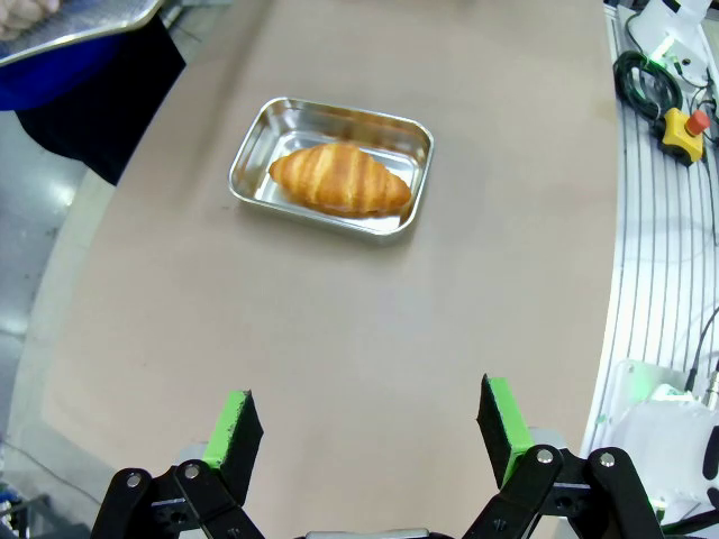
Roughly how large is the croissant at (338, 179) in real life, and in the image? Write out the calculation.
Real size ≈ 13.0 cm
Endpoints: (274, 179), (401, 179)
Size in the image = 401 − 274 = 127 px
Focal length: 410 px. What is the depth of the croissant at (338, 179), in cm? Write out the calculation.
Depth = focal length × real size / size in the image = 410 × 13.0 / 127 = 42.0 cm
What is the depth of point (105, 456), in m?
0.36
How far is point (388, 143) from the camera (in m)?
0.42
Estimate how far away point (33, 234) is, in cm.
149.6
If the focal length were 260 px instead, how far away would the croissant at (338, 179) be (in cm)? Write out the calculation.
Depth = focal length × real size / size in the image = 260 × 13.0 / 127 = 26.6 cm
